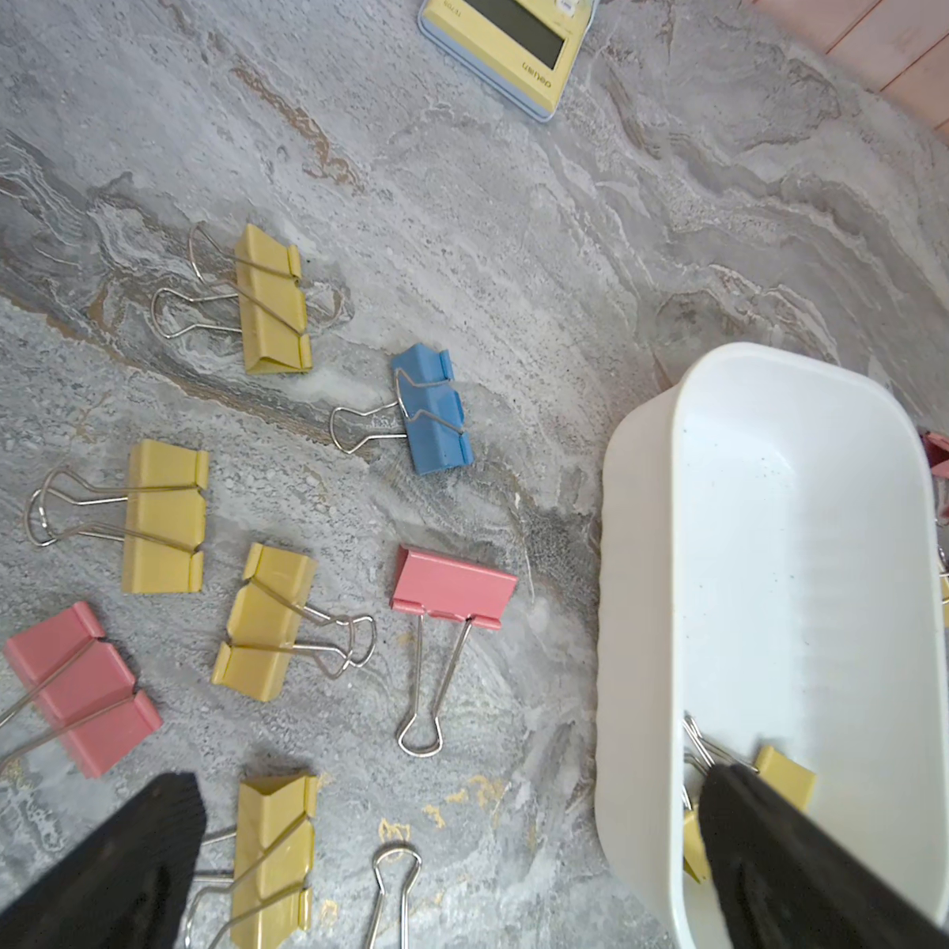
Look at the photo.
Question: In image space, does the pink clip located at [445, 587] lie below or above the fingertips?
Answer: above

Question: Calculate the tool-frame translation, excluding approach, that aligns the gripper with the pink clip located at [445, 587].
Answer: 0.1 inches left, 1.9 inches down

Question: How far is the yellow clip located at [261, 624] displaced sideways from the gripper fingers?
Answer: 2.7 inches left

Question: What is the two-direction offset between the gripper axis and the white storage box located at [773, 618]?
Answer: 7.1 inches right, 4.2 inches down

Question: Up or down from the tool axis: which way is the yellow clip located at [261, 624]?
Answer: down

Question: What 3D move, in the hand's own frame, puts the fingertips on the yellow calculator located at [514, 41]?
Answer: 1.3 inches right, 6.0 inches up, 10.5 inches forward

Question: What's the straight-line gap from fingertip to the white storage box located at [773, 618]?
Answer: 10.6 inches

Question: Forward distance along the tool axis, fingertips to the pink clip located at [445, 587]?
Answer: 4.7 inches

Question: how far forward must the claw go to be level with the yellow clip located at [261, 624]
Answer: 3.6 inches

